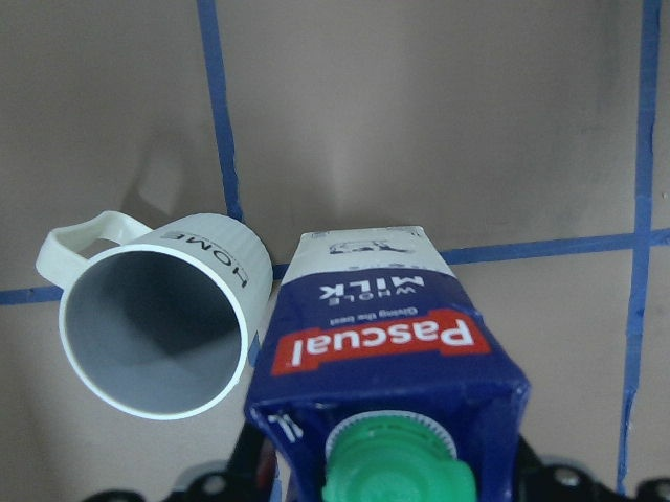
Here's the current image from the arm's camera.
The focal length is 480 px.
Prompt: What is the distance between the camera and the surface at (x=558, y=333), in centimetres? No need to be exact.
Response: The surface at (x=558, y=333) sits about 31 centimetres away.

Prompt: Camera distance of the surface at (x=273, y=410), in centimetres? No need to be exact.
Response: 12 centimetres or so.

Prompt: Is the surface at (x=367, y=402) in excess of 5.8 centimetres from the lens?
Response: Yes.

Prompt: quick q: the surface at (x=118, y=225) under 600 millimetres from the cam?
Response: Yes.

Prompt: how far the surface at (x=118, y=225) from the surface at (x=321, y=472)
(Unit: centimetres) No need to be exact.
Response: About 21 centimetres.

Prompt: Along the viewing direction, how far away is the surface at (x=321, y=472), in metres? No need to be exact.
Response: It's roughly 0.12 metres from the lens.

